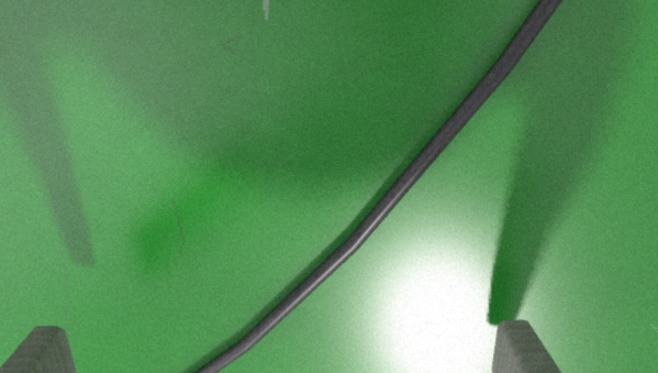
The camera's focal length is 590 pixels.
Give me the range from the camera to the spot at pixel <36, 142>. Answer in inches.
approximately 4.6 inches
Would the spot at pixel <152, 68> be more than 10 inches from the camera in this shot? Return a boolean.
false
From this vantage point, how far off is the spot at pixel <294, 249> in inches?
approximately 4.7 inches
